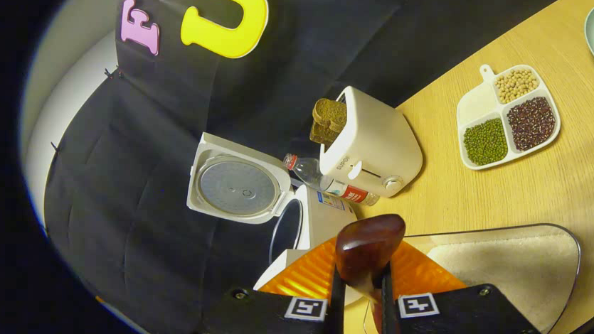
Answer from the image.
Question: How far away from the viewer does the surface at 327,3 sit?
Answer: 38.2 cm

Question: Find out if the surface at 282,187 is farther than 90 cm from the camera
Yes or no?
Answer: No

Question: Taking depth into account, what's the distance between the surface at 498,136 and the surface at 392,278?
Answer: 28.7 cm

Question: Find the depth of the surface at 498,136.
Answer: 22.1 cm

Question: depth of the surface at 294,58 relative to the surface at 343,202, how much more
Answer: 8.9 cm

Question: please estimate depth for the surface at 392,278
Answer: 8.6 cm

Question: What depth would a depth sensor at the camera report for the surface at 304,304?
Answer: 7.1 cm

Question: What's the straight distance from the surface at 294,58 over to the surface at 282,187?
Answer: 37.3 cm

